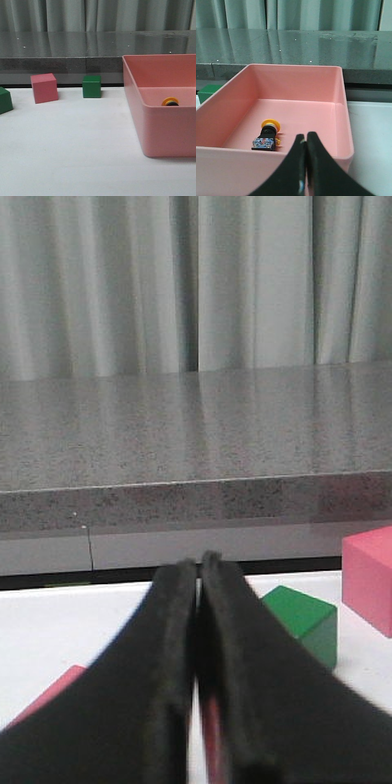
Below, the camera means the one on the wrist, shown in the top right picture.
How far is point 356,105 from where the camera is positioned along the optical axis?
1.719 ft

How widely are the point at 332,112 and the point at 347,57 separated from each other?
0.634 ft

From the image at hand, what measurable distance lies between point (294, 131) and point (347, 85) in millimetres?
210

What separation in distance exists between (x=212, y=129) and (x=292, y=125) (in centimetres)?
16.3

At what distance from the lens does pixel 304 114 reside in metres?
0.49

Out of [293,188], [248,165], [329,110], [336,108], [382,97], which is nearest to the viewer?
[293,188]

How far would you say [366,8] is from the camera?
100.5 centimetres

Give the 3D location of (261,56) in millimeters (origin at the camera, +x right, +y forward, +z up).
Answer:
(-99, 617, 128)

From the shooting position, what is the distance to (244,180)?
0.868 feet

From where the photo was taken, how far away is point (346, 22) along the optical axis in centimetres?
104.2

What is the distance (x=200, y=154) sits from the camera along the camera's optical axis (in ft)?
0.82

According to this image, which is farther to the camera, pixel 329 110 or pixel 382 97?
pixel 382 97

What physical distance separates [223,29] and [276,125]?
0.86 m

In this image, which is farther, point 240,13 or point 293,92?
point 240,13

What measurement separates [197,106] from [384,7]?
3.084 feet

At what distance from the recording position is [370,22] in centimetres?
101.7

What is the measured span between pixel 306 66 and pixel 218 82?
25.7cm

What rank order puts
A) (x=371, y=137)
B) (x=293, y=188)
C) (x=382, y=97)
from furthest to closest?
(x=382, y=97)
(x=371, y=137)
(x=293, y=188)

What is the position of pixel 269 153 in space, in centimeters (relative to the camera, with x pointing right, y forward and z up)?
(-2.7, 23.3, -6.3)

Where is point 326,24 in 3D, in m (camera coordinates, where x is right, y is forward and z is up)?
(0.176, 1.090, 0.402)

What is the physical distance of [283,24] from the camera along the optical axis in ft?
3.59

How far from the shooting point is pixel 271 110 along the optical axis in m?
0.51

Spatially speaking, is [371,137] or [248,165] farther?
[371,137]
